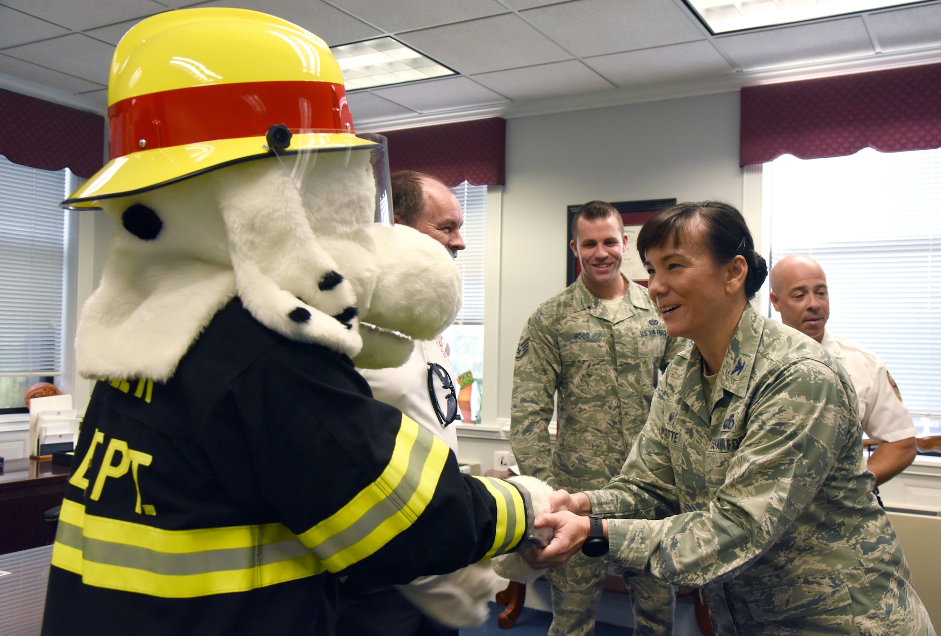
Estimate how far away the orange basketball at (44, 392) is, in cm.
471.5
